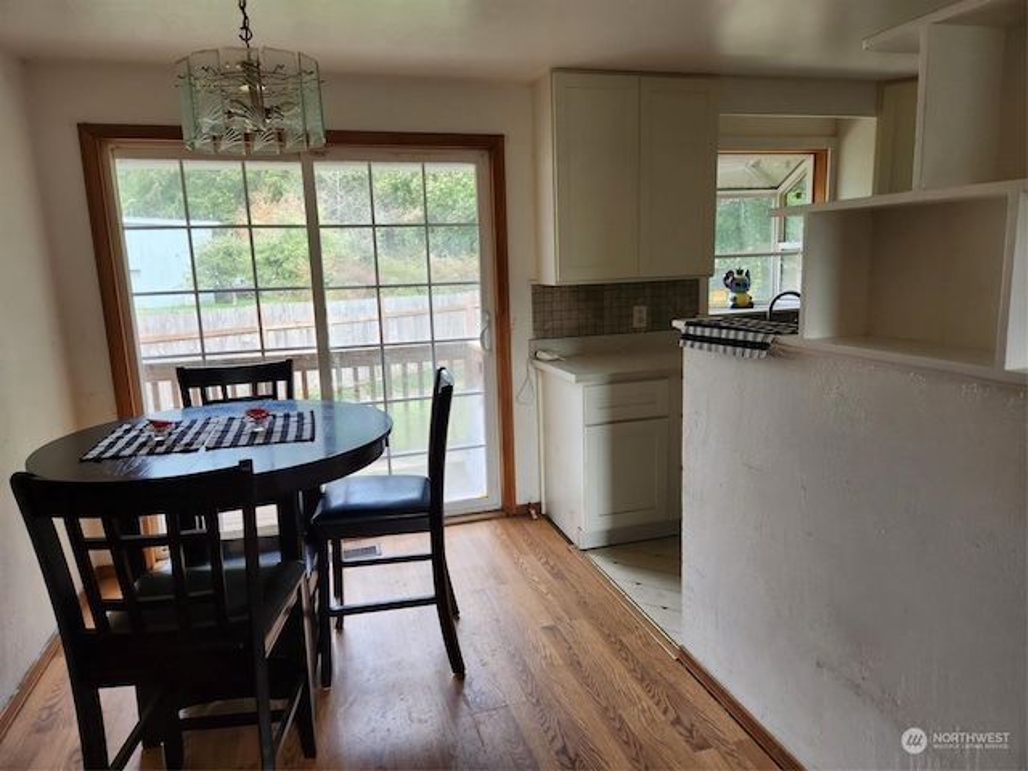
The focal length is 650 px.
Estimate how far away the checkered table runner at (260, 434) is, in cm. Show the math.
Endpoints: (208, 436), (315, 427)
Actual size: about 33.6 cm
Size in the image = sqrt((315 - 208)^2 + (436 - 427)^2) = 107 px
Distance from the camera = focal length * actual size / size in the image = 650 * 33.6 / 107 = 204.1 cm
